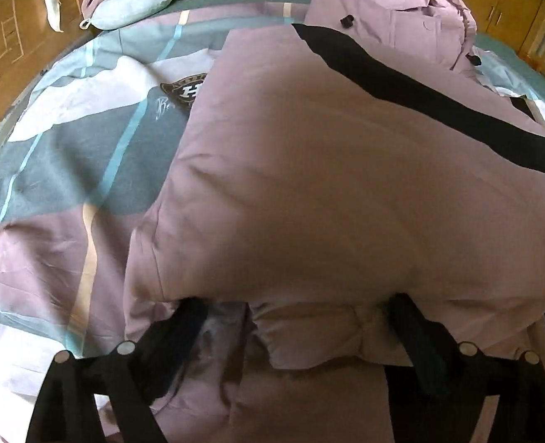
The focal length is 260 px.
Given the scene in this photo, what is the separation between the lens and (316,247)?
94mm

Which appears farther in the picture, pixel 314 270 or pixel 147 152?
pixel 147 152

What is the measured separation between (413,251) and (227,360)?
9.3 centimetres

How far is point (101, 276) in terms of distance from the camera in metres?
0.143

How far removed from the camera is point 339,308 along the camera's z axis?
96mm

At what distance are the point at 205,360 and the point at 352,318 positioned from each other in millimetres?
67

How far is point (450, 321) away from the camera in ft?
0.301

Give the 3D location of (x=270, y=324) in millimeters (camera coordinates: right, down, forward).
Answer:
(-1, 41, 96)

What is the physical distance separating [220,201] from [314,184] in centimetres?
3.7

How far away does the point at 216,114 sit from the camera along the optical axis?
12.4 centimetres

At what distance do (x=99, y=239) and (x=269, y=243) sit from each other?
0.462 feet

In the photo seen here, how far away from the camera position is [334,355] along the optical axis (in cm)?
9.2

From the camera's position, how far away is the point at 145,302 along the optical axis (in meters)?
0.099

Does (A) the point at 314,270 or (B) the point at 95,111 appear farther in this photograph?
(B) the point at 95,111

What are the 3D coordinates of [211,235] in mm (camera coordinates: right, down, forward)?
(-23, 5, 93)

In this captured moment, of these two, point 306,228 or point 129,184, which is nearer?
point 306,228

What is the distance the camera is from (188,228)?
0.097 meters

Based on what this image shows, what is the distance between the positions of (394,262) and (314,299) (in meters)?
0.036

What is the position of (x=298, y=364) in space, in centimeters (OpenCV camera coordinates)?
(1.0, 5.8, 9.2)

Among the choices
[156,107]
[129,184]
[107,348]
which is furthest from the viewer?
[156,107]

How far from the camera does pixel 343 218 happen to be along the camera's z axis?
0.096 m

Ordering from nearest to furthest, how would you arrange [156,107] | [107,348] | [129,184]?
[107,348] → [129,184] → [156,107]
